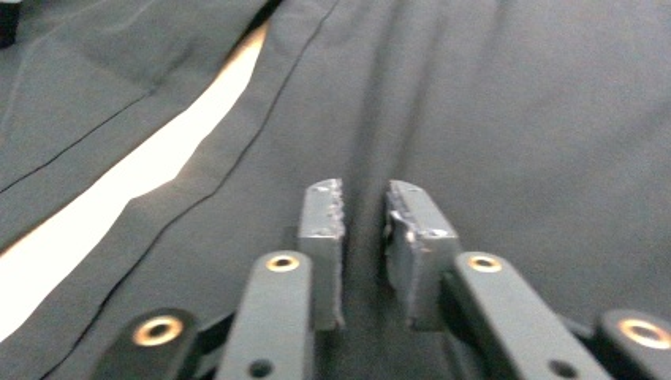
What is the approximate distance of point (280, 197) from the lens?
5.83 inches

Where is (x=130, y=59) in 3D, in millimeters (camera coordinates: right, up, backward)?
(-116, 75, -195)

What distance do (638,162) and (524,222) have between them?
0.242ft

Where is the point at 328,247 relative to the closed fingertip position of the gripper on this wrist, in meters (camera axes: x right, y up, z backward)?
(-0.010, -0.004, 0.036)

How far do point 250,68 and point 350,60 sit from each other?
0.183ft

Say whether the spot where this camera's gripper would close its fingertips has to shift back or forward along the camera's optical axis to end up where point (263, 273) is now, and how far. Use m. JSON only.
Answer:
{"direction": "back", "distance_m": 0.046}

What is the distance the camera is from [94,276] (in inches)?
4.65

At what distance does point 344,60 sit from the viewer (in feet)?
0.597

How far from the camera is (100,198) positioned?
0.155 m

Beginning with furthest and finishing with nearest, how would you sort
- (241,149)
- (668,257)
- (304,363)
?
(241,149)
(668,257)
(304,363)

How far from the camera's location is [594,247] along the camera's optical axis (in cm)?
12.7

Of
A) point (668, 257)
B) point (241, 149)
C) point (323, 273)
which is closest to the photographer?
point (323, 273)

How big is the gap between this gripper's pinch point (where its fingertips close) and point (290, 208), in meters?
0.041

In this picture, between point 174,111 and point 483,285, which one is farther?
point 174,111

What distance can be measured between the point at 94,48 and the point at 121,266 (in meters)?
0.148

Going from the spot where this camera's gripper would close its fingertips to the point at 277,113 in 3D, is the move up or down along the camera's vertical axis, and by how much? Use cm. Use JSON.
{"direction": "up", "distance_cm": 4.8}

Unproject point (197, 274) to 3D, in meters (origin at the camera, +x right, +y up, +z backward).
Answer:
(-0.047, -0.029, -0.118)

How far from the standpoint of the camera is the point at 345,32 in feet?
0.623

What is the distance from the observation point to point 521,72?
0.595 ft

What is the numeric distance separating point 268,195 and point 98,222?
0.073 m

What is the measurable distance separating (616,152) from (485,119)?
63 mm

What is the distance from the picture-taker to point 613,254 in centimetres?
12.5

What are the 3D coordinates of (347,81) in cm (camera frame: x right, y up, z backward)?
(0.7, 5.6, -17.6)

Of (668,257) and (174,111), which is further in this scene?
(174,111)

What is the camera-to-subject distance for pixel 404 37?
186mm

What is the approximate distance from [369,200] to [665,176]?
0.131 meters

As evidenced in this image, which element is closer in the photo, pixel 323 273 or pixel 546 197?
pixel 323 273
